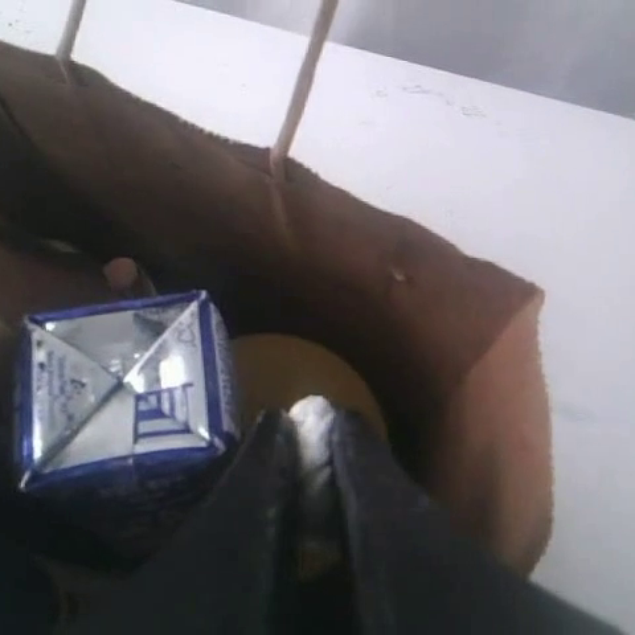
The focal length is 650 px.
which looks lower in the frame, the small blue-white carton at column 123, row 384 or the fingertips The fingertips.
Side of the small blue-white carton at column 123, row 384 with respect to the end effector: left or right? Left.
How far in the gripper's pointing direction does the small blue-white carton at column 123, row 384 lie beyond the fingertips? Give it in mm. 27 mm.
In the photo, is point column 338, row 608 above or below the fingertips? Below.
